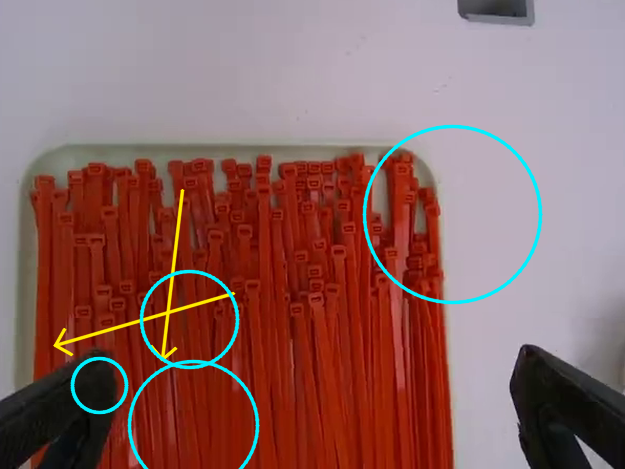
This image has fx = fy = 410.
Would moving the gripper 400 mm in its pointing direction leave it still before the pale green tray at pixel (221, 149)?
No
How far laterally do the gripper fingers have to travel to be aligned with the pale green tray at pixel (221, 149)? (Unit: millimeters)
Looks like 60 mm left.
